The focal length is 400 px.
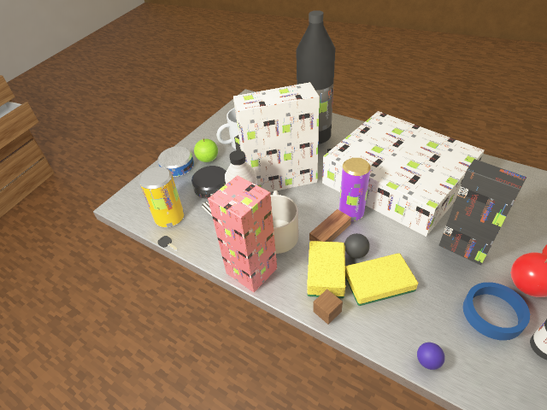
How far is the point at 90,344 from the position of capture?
4.571 ft

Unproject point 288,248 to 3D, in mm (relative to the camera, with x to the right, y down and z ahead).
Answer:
(29, 87, 798)

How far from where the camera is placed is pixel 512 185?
619mm

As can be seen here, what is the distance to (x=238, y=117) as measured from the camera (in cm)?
77.1

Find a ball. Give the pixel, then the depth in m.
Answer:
(356, 245), 0.747 m

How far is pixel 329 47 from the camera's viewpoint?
0.879 m

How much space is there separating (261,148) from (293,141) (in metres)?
0.070

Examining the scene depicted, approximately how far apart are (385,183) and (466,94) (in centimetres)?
191.3

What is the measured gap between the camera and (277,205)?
0.824 meters

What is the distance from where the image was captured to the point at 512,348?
638mm

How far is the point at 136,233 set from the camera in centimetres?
85.8

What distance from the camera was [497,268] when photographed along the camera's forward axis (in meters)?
0.744

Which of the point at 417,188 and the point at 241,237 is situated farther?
the point at 417,188

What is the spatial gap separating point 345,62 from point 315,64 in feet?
6.604

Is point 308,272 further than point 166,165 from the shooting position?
No

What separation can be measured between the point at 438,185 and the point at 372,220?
14.7 cm

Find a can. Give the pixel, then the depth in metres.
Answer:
[161, 196], 0.798 metres

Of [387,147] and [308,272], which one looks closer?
[308,272]

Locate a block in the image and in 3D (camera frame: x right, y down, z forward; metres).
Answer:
(331, 227), at (0.115, 0.045, 0.808)

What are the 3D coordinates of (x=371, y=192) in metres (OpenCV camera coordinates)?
(0.204, -0.026, 0.840)
